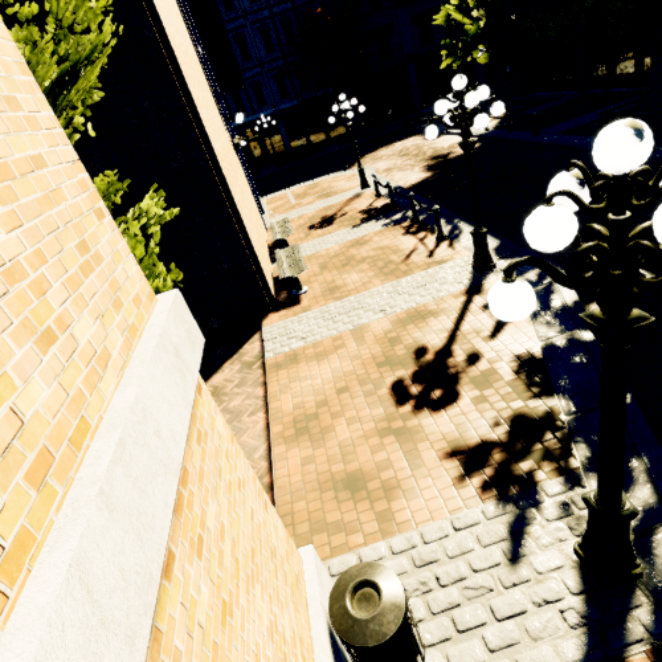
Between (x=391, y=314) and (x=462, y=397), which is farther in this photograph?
(x=391, y=314)

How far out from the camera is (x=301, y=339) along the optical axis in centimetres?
873

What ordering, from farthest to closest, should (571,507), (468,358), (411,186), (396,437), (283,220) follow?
(411,186)
(283,220)
(468,358)
(396,437)
(571,507)

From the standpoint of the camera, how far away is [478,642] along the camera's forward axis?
3623mm

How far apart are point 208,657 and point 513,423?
4.67 m

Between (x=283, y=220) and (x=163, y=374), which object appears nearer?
(x=163, y=374)

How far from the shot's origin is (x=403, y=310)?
27.9 ft

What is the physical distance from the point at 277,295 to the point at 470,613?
27.7 feet

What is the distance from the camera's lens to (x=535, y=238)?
2.17 m

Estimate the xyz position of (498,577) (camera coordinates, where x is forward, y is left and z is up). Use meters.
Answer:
(3.99, -1.54, -2.27)

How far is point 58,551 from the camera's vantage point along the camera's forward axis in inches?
41.6

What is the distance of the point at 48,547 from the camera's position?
3.54 feet

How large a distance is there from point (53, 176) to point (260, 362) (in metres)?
7.10

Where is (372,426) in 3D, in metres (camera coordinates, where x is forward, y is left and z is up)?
(6.09, -0.59, -1.36)

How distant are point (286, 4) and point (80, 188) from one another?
112 feet

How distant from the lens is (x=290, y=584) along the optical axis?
3143mm

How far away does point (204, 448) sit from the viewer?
2.39m

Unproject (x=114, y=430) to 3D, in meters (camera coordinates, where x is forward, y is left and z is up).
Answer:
(1.44, 0.74, -0.34)

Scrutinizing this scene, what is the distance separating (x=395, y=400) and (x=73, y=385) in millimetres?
5391

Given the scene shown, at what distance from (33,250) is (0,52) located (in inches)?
36.6

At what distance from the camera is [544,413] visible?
17.8ft

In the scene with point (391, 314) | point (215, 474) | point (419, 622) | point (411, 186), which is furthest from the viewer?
point (411, 186)

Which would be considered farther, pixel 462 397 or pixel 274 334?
pixel 274 334
